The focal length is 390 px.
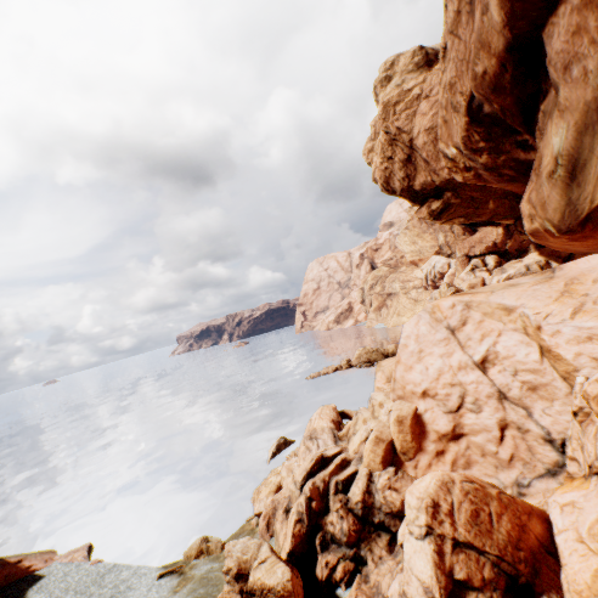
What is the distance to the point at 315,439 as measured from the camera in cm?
2151

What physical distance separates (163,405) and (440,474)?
70748 mm

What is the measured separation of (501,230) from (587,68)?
7829 centimetres

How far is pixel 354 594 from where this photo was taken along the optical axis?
1397 centimetres

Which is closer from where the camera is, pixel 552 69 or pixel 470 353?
pixel 552 69

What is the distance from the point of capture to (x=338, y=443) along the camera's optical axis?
21.0m

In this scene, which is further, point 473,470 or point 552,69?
point 473,470

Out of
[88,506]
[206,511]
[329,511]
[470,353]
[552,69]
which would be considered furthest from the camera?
[88,506]

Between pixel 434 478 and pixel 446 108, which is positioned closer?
pixel 434 478

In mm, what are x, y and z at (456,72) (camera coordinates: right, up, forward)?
(4778, 6945, 12290)

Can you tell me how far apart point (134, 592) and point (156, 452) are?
26.9 m

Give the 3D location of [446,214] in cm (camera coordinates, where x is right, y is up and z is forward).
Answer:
(1694, 975, 4627)

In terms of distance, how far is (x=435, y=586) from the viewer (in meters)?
10.3

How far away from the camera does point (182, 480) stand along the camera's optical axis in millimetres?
33841

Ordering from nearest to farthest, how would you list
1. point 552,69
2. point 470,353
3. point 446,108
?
point 552,69 → point 446,108 → point 470,353

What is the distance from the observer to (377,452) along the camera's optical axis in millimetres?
17342

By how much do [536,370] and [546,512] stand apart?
4.45 m

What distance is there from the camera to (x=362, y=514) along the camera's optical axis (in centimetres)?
1667

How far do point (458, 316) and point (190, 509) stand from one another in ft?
78.1

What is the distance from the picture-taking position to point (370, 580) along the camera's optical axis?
14.9 metres

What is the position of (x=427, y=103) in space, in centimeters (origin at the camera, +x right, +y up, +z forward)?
(1318, 2027, 4150)

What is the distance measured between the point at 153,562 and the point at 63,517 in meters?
15.9

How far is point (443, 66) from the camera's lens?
15.1 m
